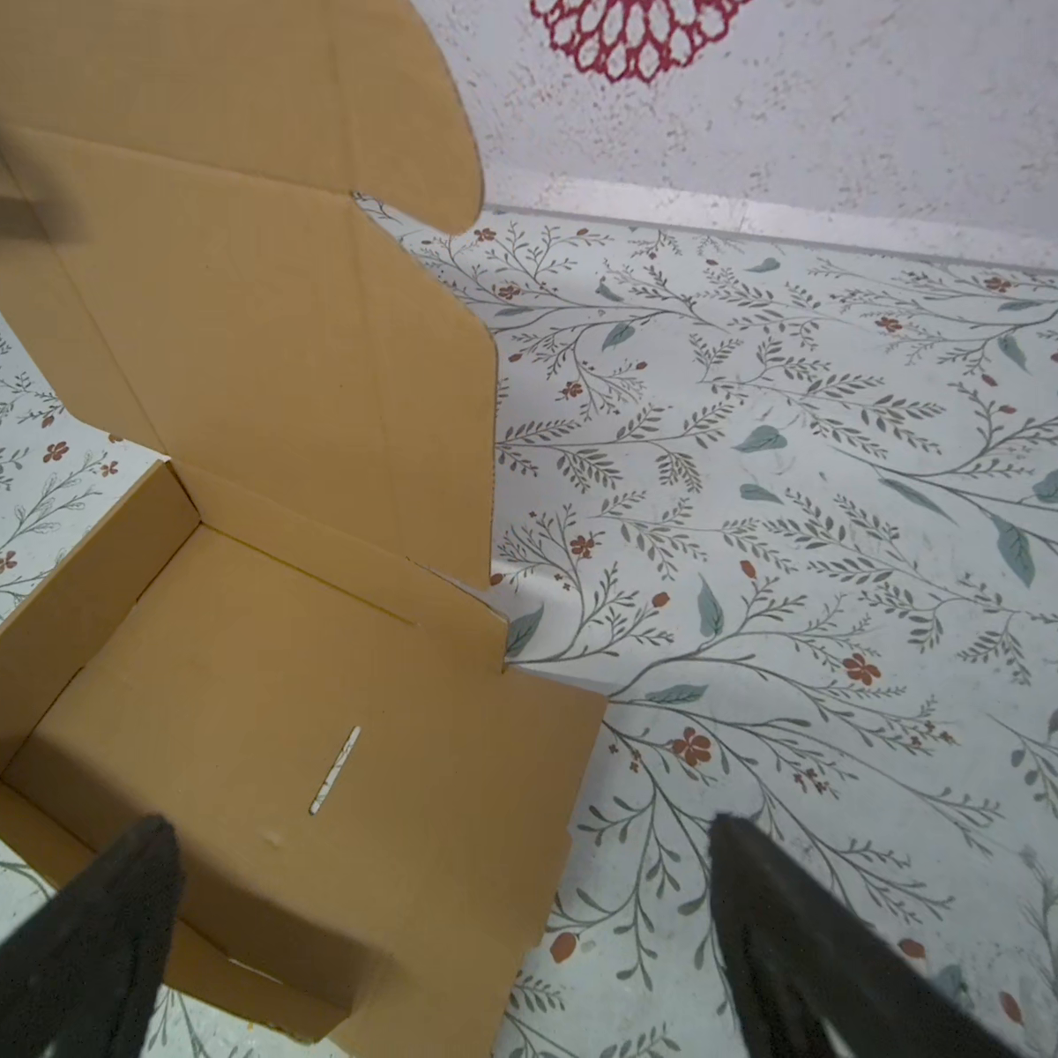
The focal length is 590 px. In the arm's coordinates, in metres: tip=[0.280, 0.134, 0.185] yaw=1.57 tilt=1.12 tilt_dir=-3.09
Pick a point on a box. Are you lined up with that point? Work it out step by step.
Box: pixel (248, 367)
Where the gripper would land, going straight down: (494, 946)
Error right in the image ≈ -0.070 m
Error up in the image ≈ 0.138 m
Image right, in the arm's axes = (cos(yaw), sin(yaw)) = (cos(1.57), sin(1.57)) = (0.001, 1.000)
Image up, in the arm's axes = (-sin(yaw), cos(yaw)) = (-1.000, 0.001)
Move = error right × image right + error up × image up = -0.070 × (0.001, 1.000) + 0.138 × (-1.000, 0.001) = (-0.138, -0.070) m
Target = tip + move = (0.280, 0.134) + (-0.138, -0.070) = (0.142, 0.064) m
Length of the move = √((-0.138)² + (-0.070)²) = 0.155 m
Lined up (within 0.02 m)? 0.155 ≥ 0.02, so no
